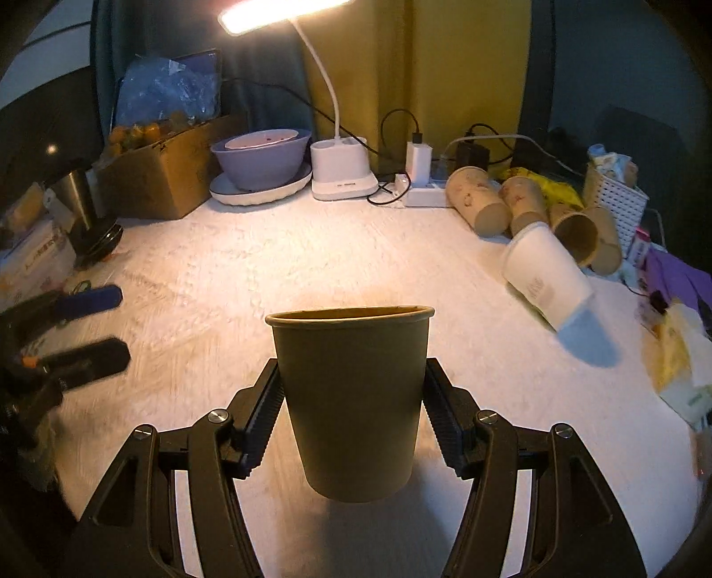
Between the spot at pixel column 378, row 422 and the spot at pixel column 156, row 243, how far is it (centimetres)? -> 38.6 centimeters.
How far apart, point to point, are the spot at pixel column 159, row 250 and the spot at pixel column 434, row 200 (centimetres)? -> 39.1 centimeters.
What's the camera depth reading for the spot at pixel column 434, row 200 (centimetres)? -> 36.5 centimeters.
Does the spot at pixel column 179, row 329 fall at a range of less than 11 centimeters from the camera? Yes or no? -> No.
Depth check: which is nearer the camera, the spot at pixel column 378, row 422 or the spot at pixel column 156, row 243? -> The spot at pixel column 378, row 422.
which one is more distant the spot at pixel column 292, row 151 or the spot at pixel column 159, row 250 -> The spot at pixel column 292, row 151.
